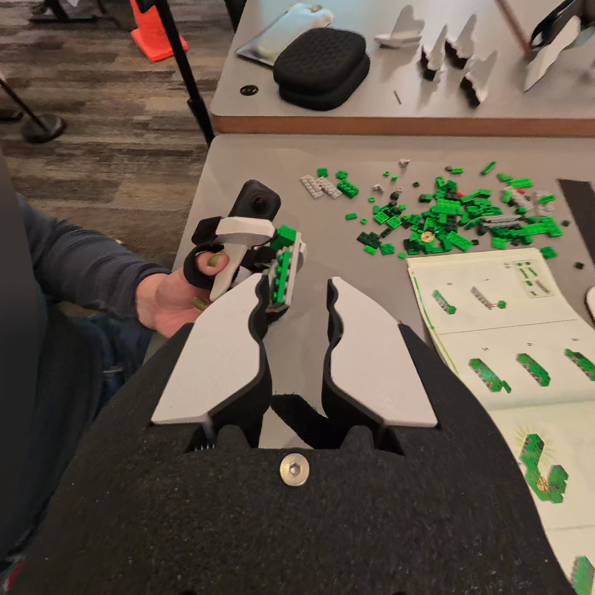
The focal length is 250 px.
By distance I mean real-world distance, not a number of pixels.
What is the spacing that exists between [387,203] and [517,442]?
331mm

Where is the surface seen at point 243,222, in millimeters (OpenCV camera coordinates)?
(-34, -47, 157)

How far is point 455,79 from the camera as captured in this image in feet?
1.49

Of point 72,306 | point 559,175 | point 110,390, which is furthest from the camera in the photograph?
point 72,306

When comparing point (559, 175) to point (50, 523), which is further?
point (559, 175)

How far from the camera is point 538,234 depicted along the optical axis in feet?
1.15

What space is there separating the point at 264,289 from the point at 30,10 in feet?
13.44

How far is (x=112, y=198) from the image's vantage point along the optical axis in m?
1.31

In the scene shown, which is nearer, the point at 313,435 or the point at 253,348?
the point at 253,348

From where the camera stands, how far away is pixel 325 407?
7.6 centimetres

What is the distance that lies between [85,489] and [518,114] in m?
0.64

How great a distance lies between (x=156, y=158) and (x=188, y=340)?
1.74m

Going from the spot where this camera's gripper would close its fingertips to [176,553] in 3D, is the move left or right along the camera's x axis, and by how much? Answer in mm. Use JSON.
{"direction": "left", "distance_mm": 19}

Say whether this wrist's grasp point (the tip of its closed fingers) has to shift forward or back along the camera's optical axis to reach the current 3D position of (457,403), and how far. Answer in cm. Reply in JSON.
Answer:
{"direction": "back", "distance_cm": 7.7}

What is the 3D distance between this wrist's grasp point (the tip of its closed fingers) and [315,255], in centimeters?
21.6

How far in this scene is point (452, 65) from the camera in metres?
0.47

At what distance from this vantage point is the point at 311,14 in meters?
0.53

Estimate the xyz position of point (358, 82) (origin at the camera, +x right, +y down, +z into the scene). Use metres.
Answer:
(0.109, -0.385, 0.448)

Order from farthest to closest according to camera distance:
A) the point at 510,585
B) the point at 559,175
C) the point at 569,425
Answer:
the point at 559,175 → the point at 569,425 → the point at 510,585

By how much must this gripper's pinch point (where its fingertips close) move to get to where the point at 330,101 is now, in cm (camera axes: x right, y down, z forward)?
(5.5, -31.8, 27.4)

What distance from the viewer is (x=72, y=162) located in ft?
4.68

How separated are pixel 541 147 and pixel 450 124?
156 mm

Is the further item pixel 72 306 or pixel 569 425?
pixel 72 306

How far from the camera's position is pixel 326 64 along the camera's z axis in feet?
1.36

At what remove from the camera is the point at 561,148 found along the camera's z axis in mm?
415

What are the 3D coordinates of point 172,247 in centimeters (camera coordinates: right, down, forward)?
(-58.8, -23.6, 117.6)

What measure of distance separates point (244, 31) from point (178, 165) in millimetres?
1015
